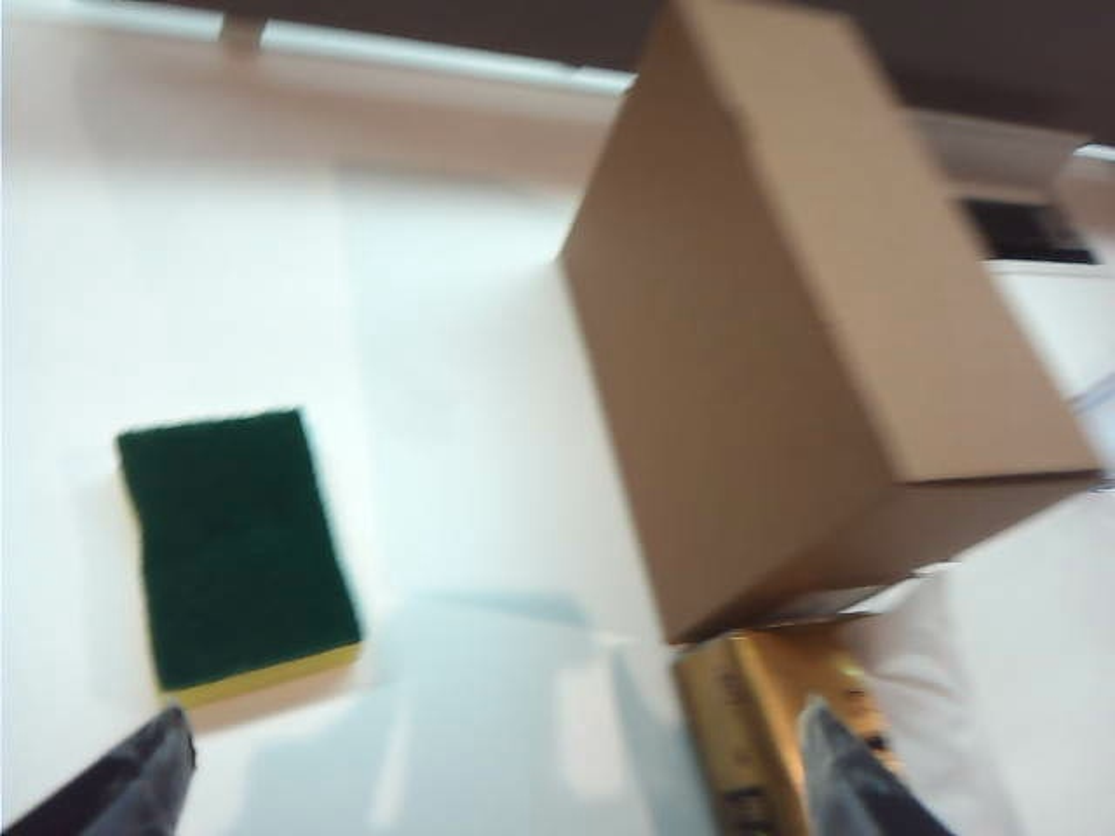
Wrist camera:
[request] With pixel x increasing to the right, is the sponge's x-coordinate minus the image centre's x positive or negative?
[reply] negative
[request] If a hook dragged the sponge horizontally until it lined up with the picture's centre, would it move right or left?
[reply] right
